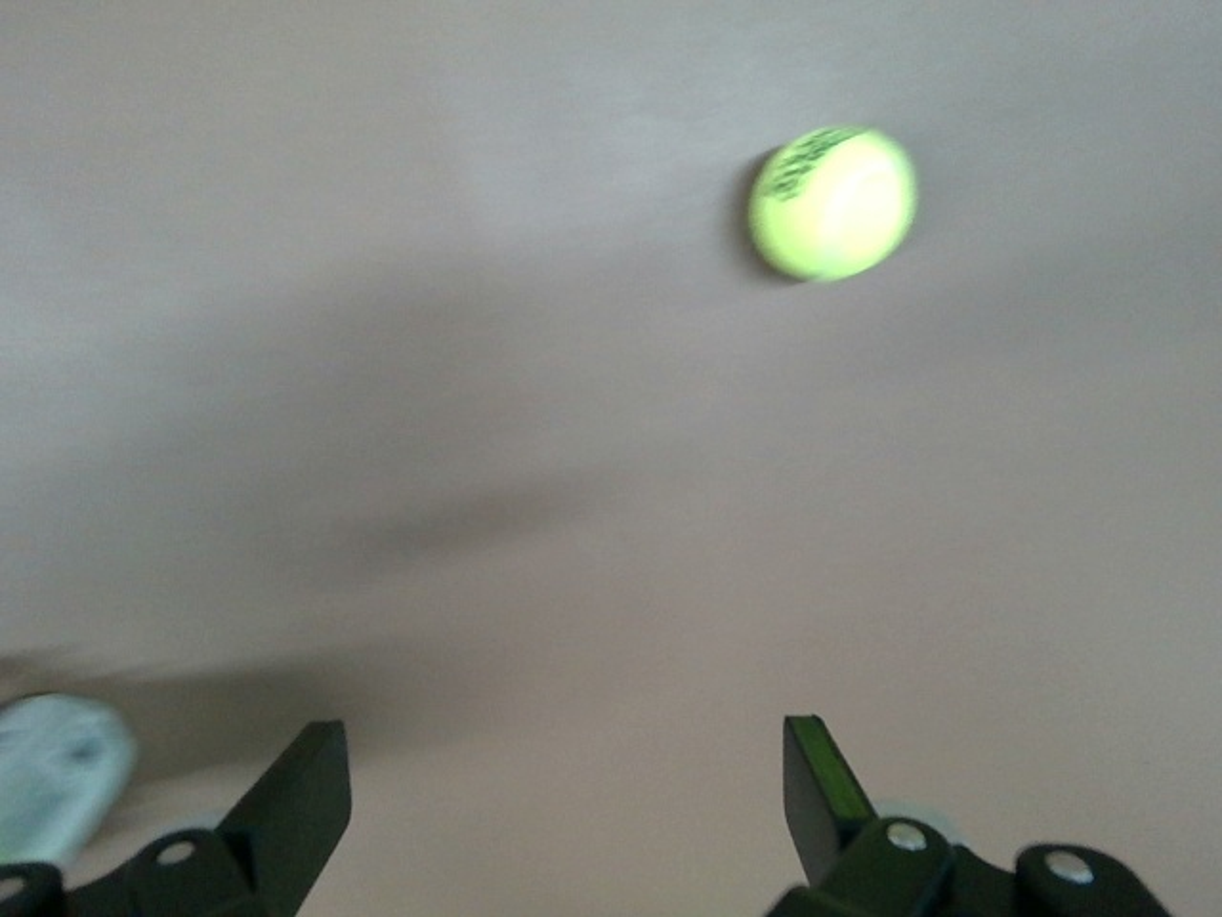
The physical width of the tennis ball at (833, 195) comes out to 0.073 meters.
